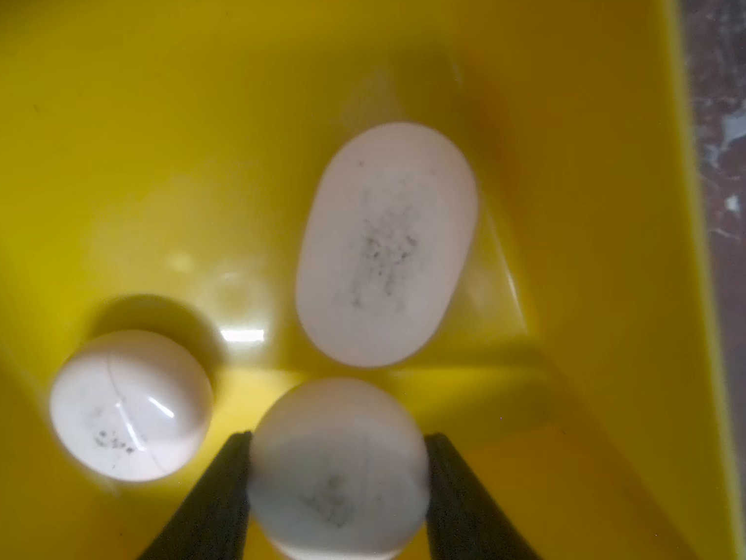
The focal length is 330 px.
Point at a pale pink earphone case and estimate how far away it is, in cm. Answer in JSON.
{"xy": [339, 481], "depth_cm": 8.2}
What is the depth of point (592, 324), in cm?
7.9
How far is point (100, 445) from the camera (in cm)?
10.3
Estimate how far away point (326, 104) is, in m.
0.10
